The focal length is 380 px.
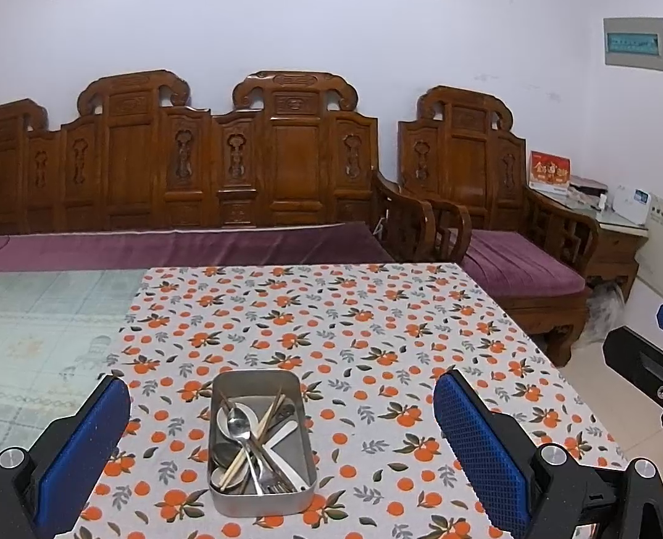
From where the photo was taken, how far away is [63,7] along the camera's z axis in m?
1.079

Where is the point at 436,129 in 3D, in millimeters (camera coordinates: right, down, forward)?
(488, -629, 1601)

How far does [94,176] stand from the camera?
1.365 meters

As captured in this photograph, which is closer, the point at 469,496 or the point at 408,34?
the point at 469,496

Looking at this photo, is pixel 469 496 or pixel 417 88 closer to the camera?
pixel 469 496

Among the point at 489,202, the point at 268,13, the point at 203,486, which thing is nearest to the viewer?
the point at 203,486

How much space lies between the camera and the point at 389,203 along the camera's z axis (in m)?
1.412

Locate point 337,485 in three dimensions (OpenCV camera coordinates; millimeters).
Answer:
(14, 267, 417)

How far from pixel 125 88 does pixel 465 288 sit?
149.2 cm

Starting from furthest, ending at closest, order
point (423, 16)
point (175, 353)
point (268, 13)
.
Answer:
point (423, 16) > point (268, 13) > point (175, 353)

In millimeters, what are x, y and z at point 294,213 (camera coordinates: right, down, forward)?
(-153, -233, 1558)

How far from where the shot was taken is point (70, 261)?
1.124 m

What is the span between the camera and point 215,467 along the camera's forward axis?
0.395 metres

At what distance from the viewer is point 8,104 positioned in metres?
1.174

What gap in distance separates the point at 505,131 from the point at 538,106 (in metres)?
0.299

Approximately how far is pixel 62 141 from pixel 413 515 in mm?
1797

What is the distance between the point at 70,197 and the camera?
1.355 m

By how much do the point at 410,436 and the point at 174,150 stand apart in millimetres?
1396

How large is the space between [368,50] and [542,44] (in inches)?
39.95

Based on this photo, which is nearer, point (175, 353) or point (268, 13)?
point (175, 353)

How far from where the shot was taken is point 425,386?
0.596 m

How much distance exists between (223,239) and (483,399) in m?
1.092

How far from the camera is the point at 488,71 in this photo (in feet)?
5.136
